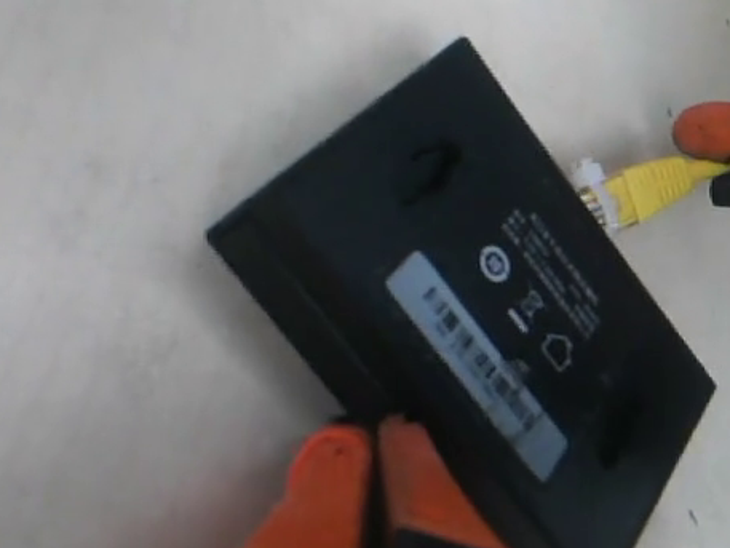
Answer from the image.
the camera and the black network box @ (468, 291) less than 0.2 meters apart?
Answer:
Yep.
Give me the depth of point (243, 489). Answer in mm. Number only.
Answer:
112
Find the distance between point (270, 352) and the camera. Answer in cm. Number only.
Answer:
12.0
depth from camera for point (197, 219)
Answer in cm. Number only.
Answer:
11.8
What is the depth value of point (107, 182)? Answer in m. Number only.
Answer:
0.112
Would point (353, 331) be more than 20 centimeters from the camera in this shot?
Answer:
Nope.
